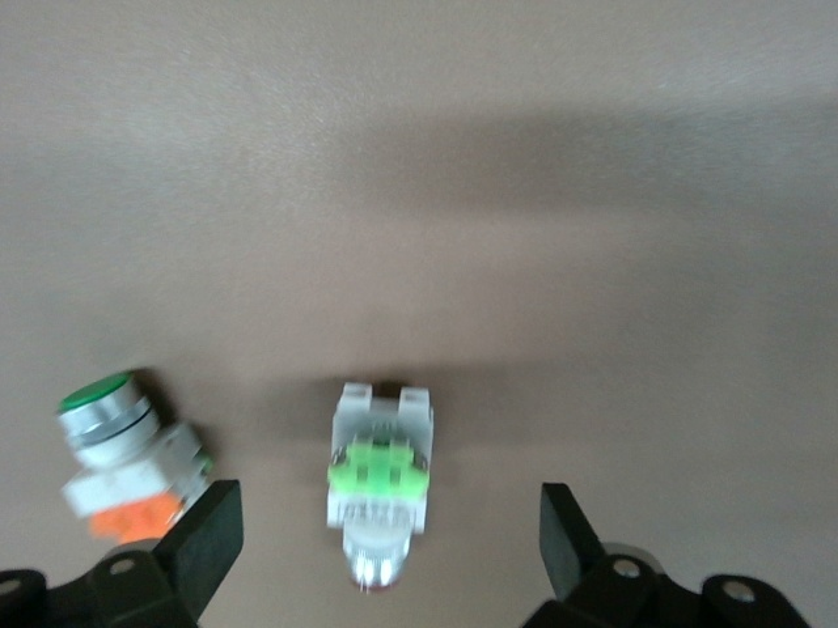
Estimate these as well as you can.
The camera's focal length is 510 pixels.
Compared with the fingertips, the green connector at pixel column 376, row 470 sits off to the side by 0.006m to the left.
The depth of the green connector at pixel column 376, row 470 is 0.182m.
